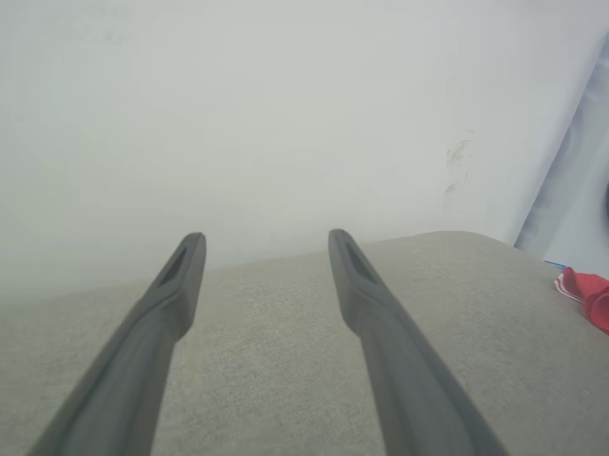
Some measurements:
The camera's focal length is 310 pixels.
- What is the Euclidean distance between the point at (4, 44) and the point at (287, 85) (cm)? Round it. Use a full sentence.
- Measured point to point, the point at (4, 44) and the point at (287, 85) are 35 centimetres apart.
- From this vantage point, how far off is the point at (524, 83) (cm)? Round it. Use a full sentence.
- The camera's distance to the point at (524, 83) comes out to 76 centimetres.
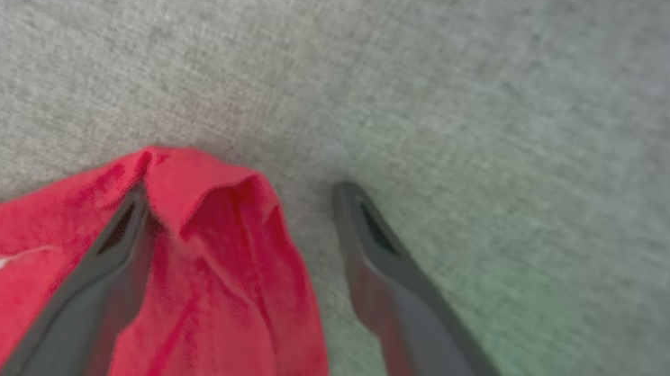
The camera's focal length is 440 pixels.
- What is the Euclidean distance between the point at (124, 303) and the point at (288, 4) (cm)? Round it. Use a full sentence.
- Measured point to point, the point at (124, 303) and the point at (288, 4) are 6 centimetres apart.
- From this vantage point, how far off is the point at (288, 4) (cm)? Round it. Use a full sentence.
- The camera's distance to the point at (288, 4) comes out to 8 centimetres.
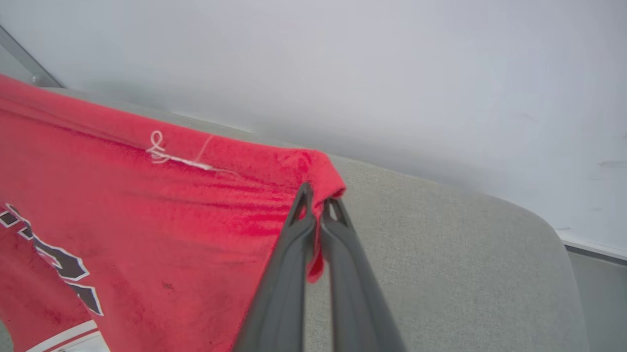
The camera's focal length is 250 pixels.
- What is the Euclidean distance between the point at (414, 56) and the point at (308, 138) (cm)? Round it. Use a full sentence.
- Measured point to point, the point at (414, 56) and the point at (308, 138) are 28 centimetres apart.
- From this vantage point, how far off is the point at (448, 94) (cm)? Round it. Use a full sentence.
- The camera's distance to the point at (448, 94) comes out to 39 centimetres.
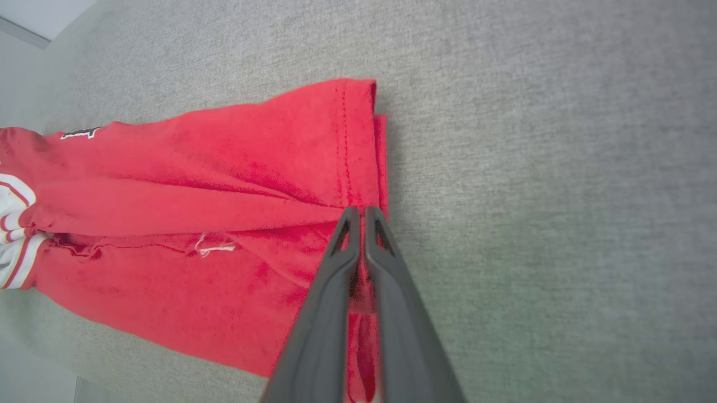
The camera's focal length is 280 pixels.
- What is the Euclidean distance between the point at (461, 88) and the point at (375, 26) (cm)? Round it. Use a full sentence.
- Measured point to point, the point at (461, 88) and the point at (375, 26) are 6 centimetres apart.
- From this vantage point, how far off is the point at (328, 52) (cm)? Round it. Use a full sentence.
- The camera's distance to the point at (328, 52) comes out to 15 centimetres.
